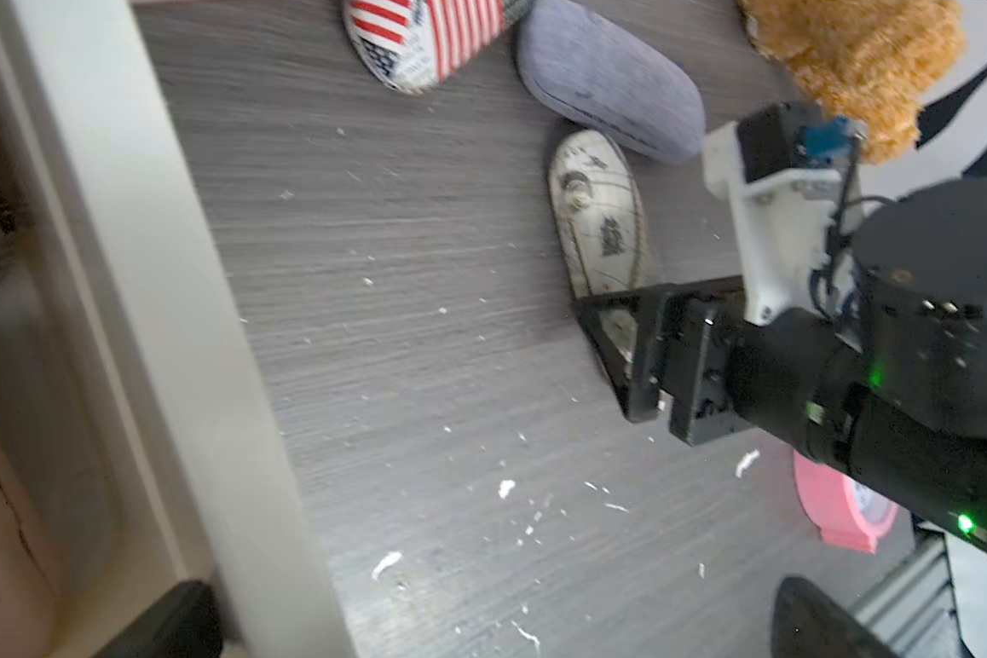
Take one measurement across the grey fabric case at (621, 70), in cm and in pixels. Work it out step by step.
Physical span ≈ 6.5 cm
Opposite edges: (590, 126), (639, 39)
Apparent span = √((639 - 590)² + (126 - 39)²) = 100 px
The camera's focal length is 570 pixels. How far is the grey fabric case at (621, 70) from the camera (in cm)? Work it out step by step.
Depth = focal length × physical span / apparent span = 570 × 6.5 / 100 = 37.0 cm
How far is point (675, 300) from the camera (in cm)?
27.0
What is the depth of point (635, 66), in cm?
36.8
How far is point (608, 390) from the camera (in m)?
0.371
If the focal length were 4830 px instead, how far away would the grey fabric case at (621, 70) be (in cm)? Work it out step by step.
Depth = focal length × physical span / apparent span = 4830 × 6.5 / 100 = 313.9 cm
